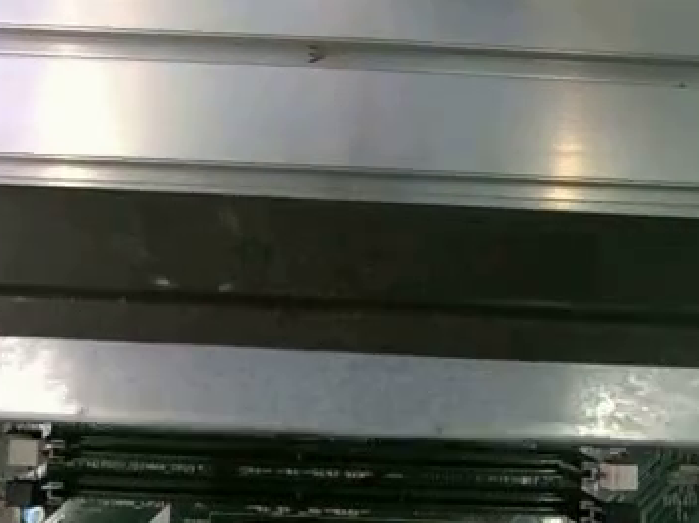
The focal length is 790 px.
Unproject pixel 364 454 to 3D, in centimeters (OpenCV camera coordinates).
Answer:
(0.3, 5.0, 20.2)

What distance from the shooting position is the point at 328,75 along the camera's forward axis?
0.807 ft

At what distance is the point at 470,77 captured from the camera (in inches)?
9.88

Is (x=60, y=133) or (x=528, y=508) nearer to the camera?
(x=528, y=508)

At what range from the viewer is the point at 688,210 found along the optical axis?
0.26 meters

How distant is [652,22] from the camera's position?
256 millimetres

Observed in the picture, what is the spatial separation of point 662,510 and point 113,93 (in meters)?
0.20

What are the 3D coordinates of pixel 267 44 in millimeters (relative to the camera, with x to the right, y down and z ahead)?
(-26, -68, 245)

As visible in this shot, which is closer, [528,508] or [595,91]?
[528,508]

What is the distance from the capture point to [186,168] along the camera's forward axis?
0.24 meters

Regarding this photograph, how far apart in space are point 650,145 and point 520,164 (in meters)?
0.04

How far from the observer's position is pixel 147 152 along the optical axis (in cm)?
23.8

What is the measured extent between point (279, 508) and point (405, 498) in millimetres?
34

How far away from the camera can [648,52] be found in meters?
0.26

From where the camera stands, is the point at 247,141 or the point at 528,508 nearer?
the point at 528,508

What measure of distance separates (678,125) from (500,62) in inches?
2.35

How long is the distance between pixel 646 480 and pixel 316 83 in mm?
149

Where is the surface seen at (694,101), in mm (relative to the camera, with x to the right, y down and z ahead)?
(108, -50, 257)

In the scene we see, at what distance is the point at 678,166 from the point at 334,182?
0.11m

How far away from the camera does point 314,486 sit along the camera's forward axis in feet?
0.68

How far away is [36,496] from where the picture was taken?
18.5 centimetres
